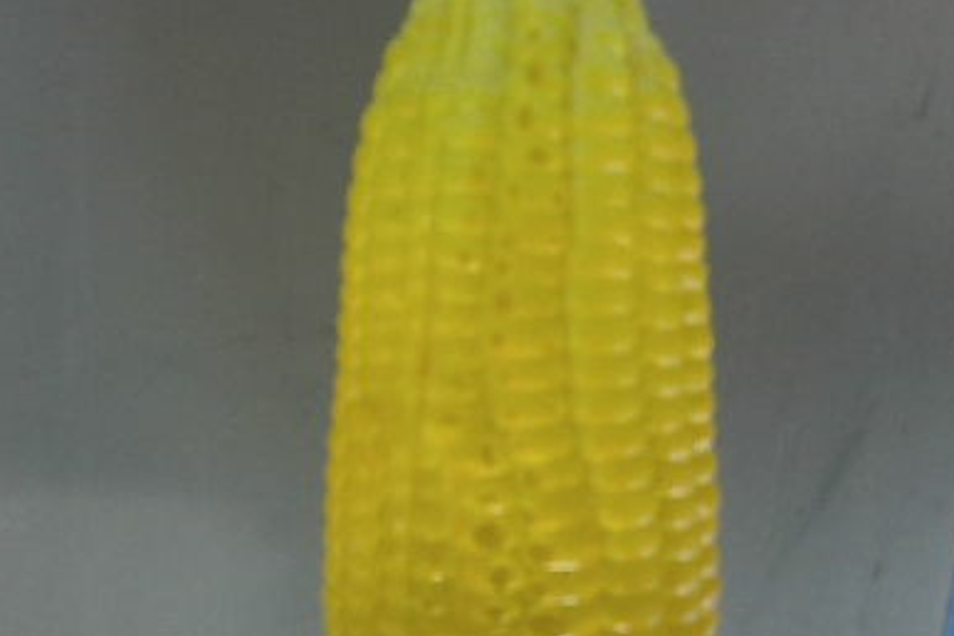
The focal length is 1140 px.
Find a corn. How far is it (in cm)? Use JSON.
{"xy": [522, 471], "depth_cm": 12.6}
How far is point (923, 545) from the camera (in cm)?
20.5
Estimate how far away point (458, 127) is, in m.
0.13
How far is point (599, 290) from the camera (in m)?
0.12
